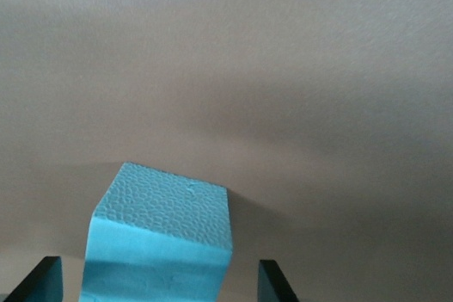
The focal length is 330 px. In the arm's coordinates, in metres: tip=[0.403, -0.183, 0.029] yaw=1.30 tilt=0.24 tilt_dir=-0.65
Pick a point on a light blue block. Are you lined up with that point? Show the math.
Light blue block: pixel (156, 259)
Spot straight below the gripper: (160, 276)
Error right in the picture ≈ 0.002 m
Error up in the picture ≈ 0.026 m
Picture right, in the arm's axes = (cos(yaw), sin(yaw)) = (cos(1.30), sin(1.30)) = (0.267, 0.964)
Picture up, in the arm's axes = (-sin(yaw), cos(yaw)) = (-0.964, 0.267)
Move = error right × picture right + error up × picture up = 0.002 × (0.267, 0.964) + 0.026 × (-0.964, 0.267) = (-0.025, 0.009) m
New position = tip + move = (0.403, -0.183) + (-0.025, 0.009) = (0.378, -0.174) m
Length of the move = √((-0.025)² + 0.009²) = 0.027 m
Lined up (within 0.02 m)? 0.027 ≥ 0.02, so no
